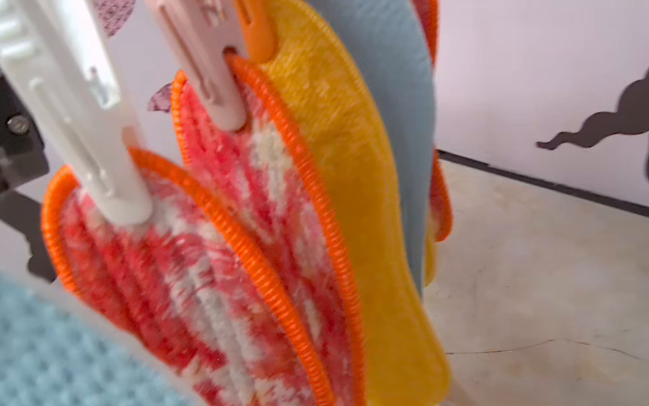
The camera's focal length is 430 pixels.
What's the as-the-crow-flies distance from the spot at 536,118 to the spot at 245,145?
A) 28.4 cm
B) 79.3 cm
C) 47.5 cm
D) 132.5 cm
C) 47.5 cm
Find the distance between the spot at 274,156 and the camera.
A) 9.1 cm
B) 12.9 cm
B) 12.9 cm
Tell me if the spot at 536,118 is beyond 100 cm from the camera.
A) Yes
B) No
B) No
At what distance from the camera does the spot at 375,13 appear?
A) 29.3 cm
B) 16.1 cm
B) 16.1 cm
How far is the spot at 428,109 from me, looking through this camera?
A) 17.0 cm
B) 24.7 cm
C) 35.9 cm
A) 17.0 cm
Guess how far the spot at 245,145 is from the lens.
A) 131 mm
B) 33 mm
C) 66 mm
A) 131 mm
